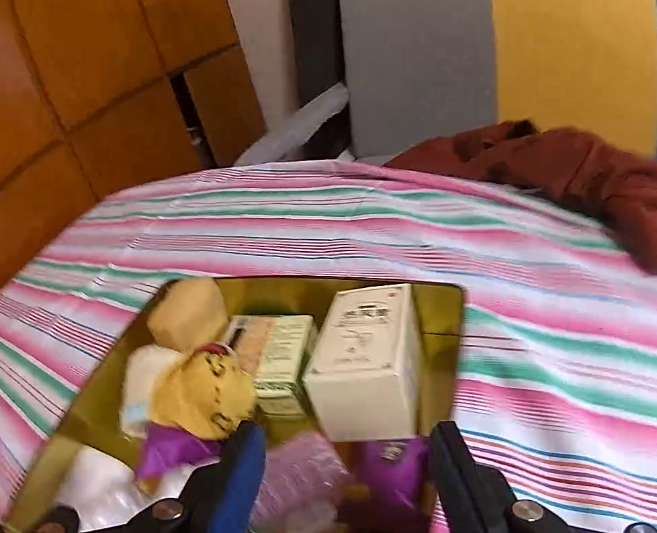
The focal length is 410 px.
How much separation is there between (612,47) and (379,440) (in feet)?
2.96

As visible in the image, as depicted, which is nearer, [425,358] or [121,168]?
[425,358]

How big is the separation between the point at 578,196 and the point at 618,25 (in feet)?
2.03

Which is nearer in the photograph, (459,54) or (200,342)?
(200,342)

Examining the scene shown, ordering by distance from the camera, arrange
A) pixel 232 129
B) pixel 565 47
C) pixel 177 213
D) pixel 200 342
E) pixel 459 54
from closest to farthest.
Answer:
pixel 200 342
pixel 177 213
pixel 565 47
pixel 459 54
pixel 232 129

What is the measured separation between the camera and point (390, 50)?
0.89m

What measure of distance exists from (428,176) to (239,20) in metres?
1.19

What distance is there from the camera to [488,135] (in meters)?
0.59

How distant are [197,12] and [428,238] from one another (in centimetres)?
120.3

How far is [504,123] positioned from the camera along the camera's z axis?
1.870 ft

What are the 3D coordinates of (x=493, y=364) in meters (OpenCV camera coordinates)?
(0.113, 0.066, 0.261)

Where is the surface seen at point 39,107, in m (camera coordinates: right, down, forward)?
(-0.659, -0.389, 0.727)

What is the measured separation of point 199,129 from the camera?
3.870 feet

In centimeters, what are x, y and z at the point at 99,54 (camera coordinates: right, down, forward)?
(-58.5, -56.6, 84.2)

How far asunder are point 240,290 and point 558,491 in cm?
28.4

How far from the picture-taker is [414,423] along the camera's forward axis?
21.4 cm

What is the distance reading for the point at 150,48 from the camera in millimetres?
985

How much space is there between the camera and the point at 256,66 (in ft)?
4.53

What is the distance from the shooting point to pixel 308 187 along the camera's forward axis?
54.7cm

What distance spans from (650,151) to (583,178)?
0.58 m

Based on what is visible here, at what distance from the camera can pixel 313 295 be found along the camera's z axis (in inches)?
12.62

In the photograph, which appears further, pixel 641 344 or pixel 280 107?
pixel 280 107

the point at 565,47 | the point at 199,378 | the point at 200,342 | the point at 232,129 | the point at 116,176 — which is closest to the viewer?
the point at 199,378
